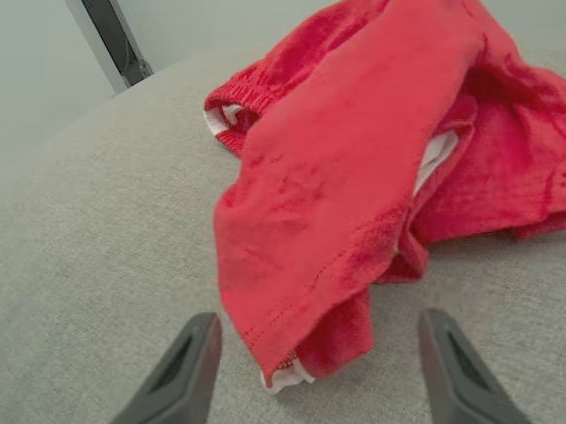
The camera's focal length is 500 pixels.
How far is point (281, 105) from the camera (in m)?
0.199
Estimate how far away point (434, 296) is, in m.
0.205
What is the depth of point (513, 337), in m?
0.181
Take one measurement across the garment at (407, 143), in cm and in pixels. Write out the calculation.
True size ≈ 16.0 cm
Edge pixels: (217, 254), (539, 67)
Size in the image = √((539 - 217)² + (254 - 67)²) = 372 px
